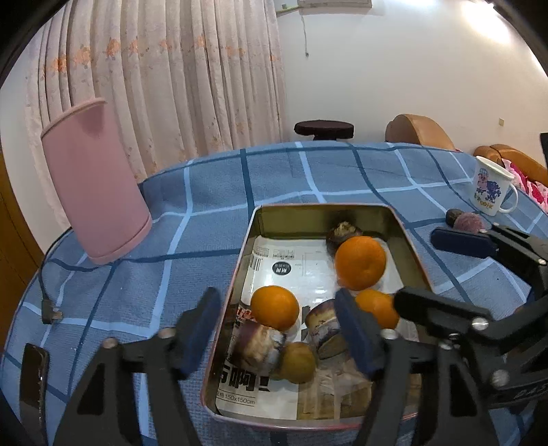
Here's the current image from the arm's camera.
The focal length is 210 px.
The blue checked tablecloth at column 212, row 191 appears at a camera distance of 33 centimeters.
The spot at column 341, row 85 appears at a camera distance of 187 centimeters.
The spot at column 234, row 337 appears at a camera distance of 14 centimeters.
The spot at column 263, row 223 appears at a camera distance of 24 centimeters.
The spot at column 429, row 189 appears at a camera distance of 32 centimeters.
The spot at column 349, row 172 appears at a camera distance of 35 centimeters.
